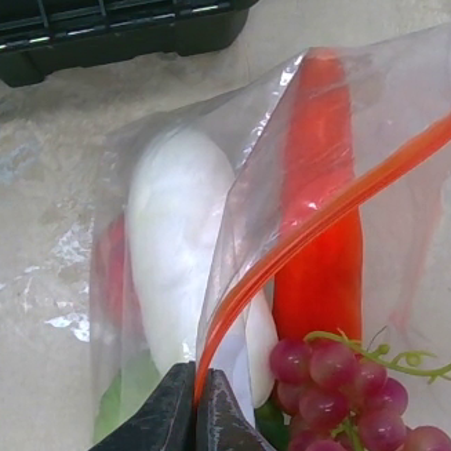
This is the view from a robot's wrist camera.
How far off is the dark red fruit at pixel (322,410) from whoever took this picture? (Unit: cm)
About 22.0cm.
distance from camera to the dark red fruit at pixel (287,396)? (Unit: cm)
Looks like 22.7cm.
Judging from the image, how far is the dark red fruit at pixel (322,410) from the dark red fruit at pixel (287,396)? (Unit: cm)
Roughly 1.4cm in a straight line.
